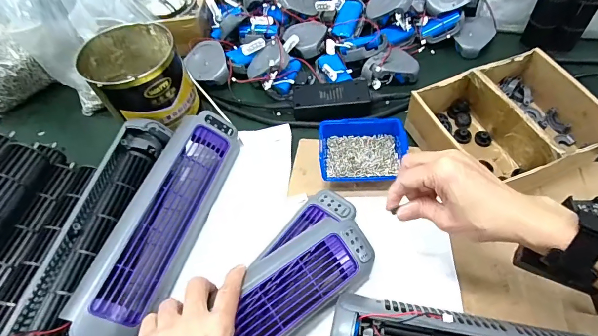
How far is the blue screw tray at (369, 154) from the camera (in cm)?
48.4
